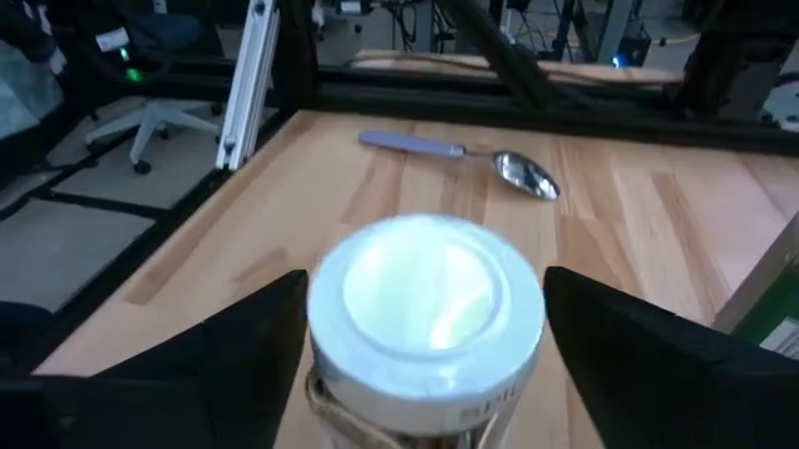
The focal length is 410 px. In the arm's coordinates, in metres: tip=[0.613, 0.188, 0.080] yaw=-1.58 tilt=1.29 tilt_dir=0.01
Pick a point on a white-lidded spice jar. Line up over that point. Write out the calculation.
White-lidded spice jar: at (425, 317)
Where the gripper would land: (437, 291)
Error right in the picture ~ -0.004 m
Error up in the picture ~ -0.026 m
Picture right, in the arm's axes = (cos(yaw), sin(yaw)) = (cos(-1.58), sin(-1.58)) = (-0.009, -1.000)
Picture up, in the arm's axes = (-sin(yaw), cos(yaw)) = (1.000, -0.009)
Move = error right * picture right + error up * picture up = -0.004 * (-0.009, -1.000) + (-0.026) * (1.000, -0.009) = (-0.026, 0.004) m
New position = tip + move = (0.613, 0.188) + (-0.026, 0.004) = (0.587, 0.192) m
Length of the move = sqrt((-0.026)**2 + 0.004**2) = 0.026 m
Lined up before moving (within 0.02 m)? 0.026 >= 0.02, so no
